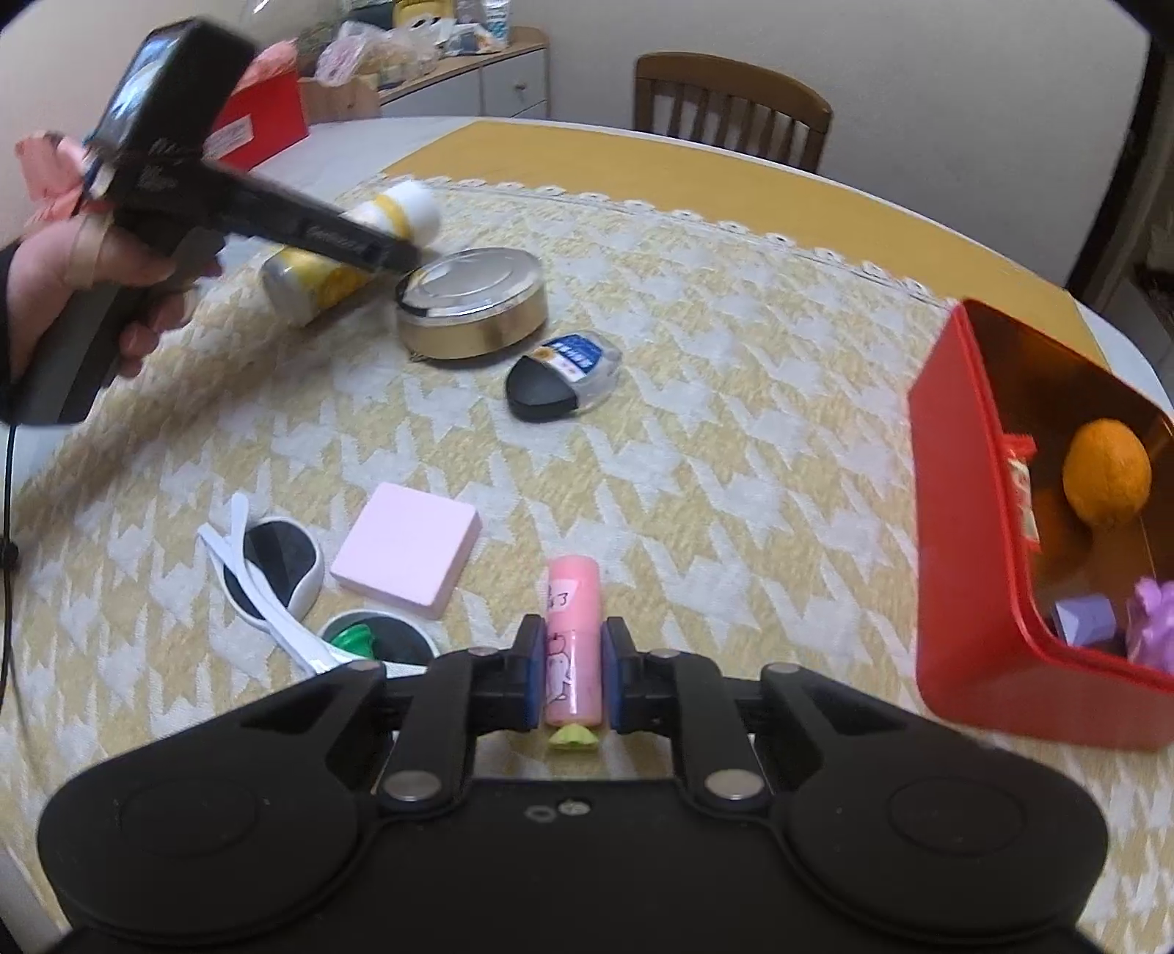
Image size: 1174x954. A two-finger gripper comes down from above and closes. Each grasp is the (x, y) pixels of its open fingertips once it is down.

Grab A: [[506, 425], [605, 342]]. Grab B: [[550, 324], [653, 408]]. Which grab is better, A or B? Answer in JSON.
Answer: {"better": "A", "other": "blocked"}

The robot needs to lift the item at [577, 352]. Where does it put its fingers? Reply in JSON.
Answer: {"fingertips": [[523, 450], [603, 329]]}

